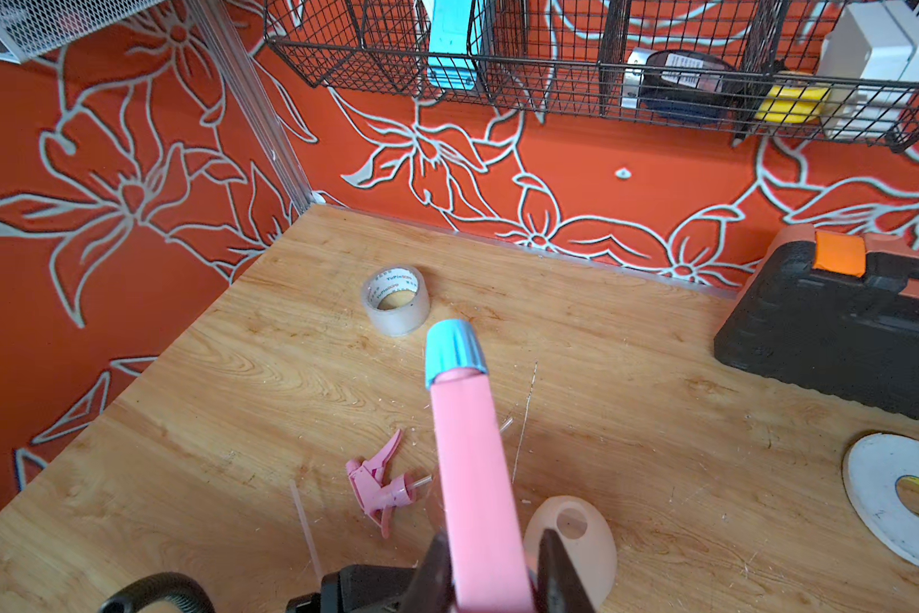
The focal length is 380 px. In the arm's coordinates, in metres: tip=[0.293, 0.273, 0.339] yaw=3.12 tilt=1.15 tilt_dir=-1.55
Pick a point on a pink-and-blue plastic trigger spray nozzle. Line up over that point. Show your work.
Pink-and-blue plastic trigger spray nozzle: at (472, 451)
Where the gripper would land: (499, 552)
Offset right in the image ≈ -0.005 m
Offset up in the image ≈ 0.016 m
Image right, in the arm's axes = (cos(yaw), sin(yaw)) = (cos(3.12), sin(3.12)) = (-1.000, 0.022)
Image up, in the arm's axes = (-sin(yaw), cos(yaw)) = (-0.022, -1.000)
Move = offset right × image right + offset up × image up = -0.005 × (-1.000, 0.022) + 0.016 × (-0.022, -1.000) = (0.005, -0.016) m
Goal = tip + move = (0.293, 0.273) + (0.005, -0.016) = (0.298, 0.257) m
Length of the move = √(0.005² + (-0.016)²) = 0.017 m
Already lined up (within 0.02 m)? 0.017 < 0.02, so yes
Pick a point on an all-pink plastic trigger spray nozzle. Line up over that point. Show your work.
All-pink plastic trigger spray nozzle: at (377, 480)
Where the gripper would land: (499, 552)
Offset right in the image ≈ -0.167 m
Offset up in the image ≈ 0.130 m
Image right, in the arm's axes = (cos(yaw), sin(yaw)) = (cos(3.12), sin(3.12)) = (-1.000, 0.022)
Image up, in the arm's axes = (-sin(yaw), cos(yaw)) = (-0.022, -1.000)
Move = offset right × image right + offset up × image up = -0.167 × (-1.000, 0.022) + 0.130 × (-0.022, -1.000) = (0.164, -0.134) m
Goal = tip + move = (0.293, 0.273) + (0.164, -0.134) = (0.457, 0.139) m
Length of the move = √(0.164² + (-0.134)²) = 0.212 m
Already lined up (within 0.02 m)? 0.212 ≥ 0.02, so no
